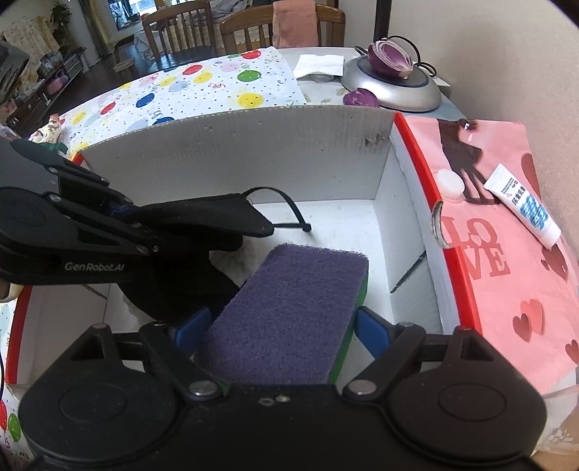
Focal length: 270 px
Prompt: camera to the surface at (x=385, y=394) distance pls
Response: 5.9 cm.

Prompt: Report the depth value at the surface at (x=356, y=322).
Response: 13.1 cm.

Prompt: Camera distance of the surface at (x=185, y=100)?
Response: 36.9 cm.

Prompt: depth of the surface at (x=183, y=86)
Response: 39.6 cm.

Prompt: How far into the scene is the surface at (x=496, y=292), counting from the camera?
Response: 18.0 cm.

